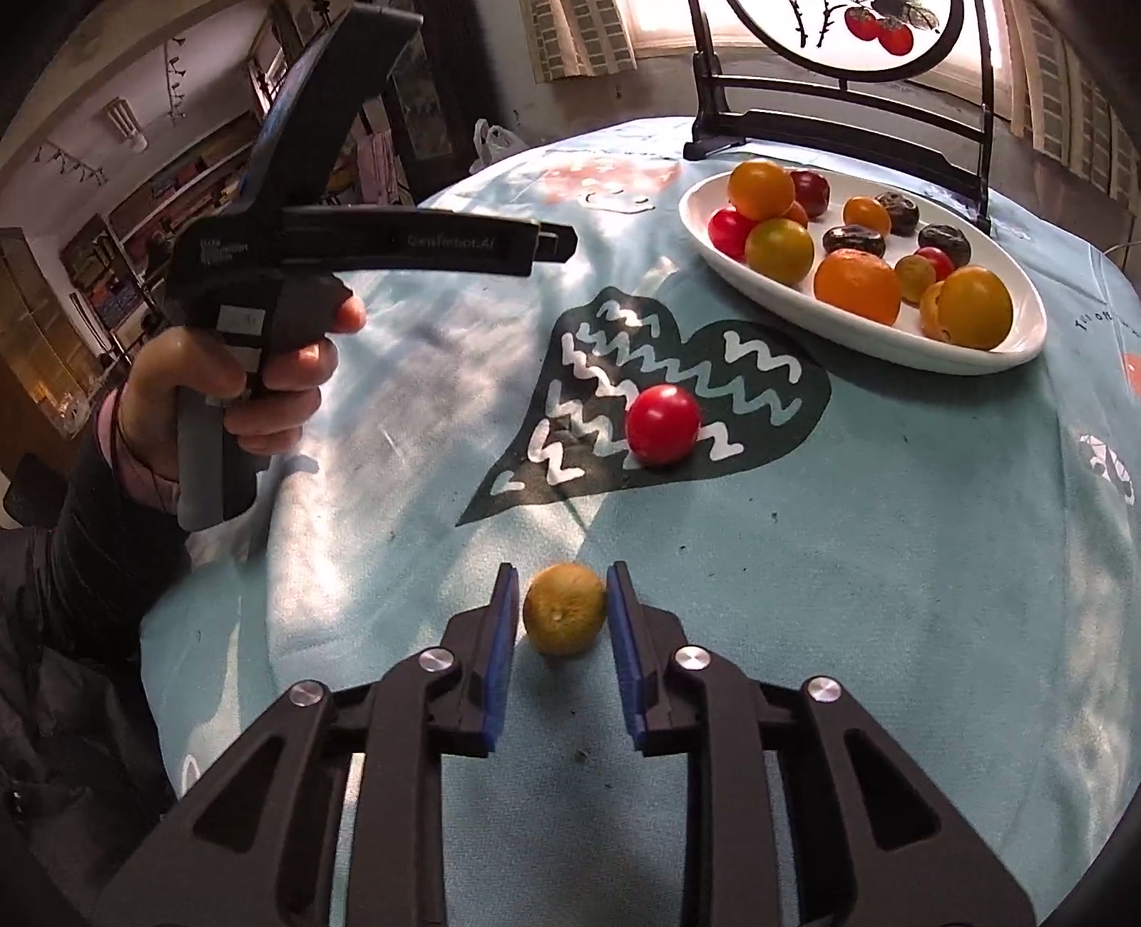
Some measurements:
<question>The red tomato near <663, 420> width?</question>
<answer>28 mm</answer>
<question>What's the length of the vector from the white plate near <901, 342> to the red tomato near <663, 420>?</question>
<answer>107 mm</answer>
